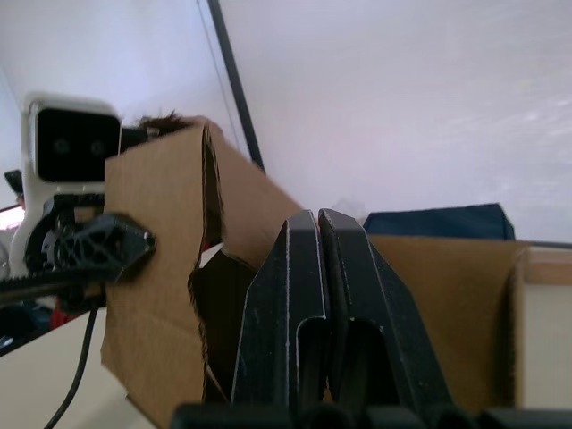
measured depth of pixel (61, 299) ... 0.16 meters
pixel (79, 247) or pixel (182, 176) in front ... pixel (182, 176)
measured distance pixel (355, 274) to pixel (79, 247) ... 0.14 meters
